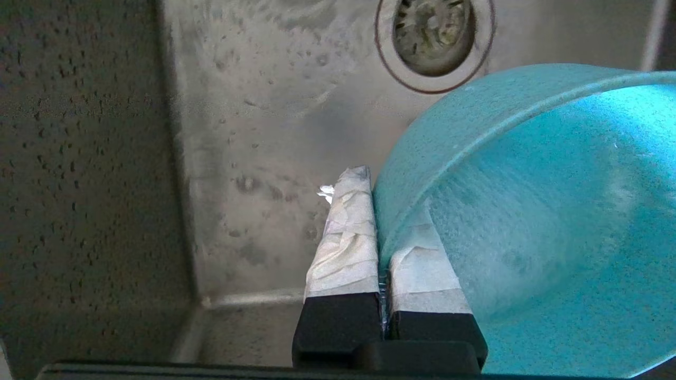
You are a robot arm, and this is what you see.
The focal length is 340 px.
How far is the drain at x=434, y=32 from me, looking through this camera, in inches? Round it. 13
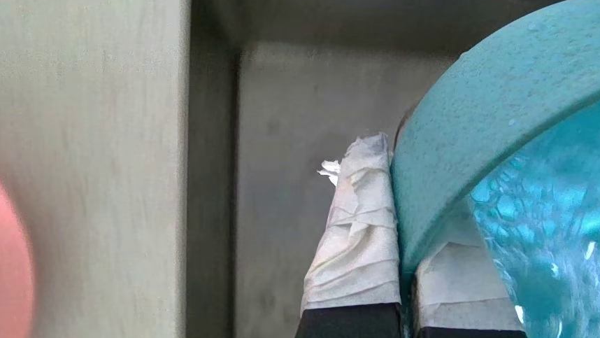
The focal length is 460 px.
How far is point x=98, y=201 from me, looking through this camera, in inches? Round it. 11
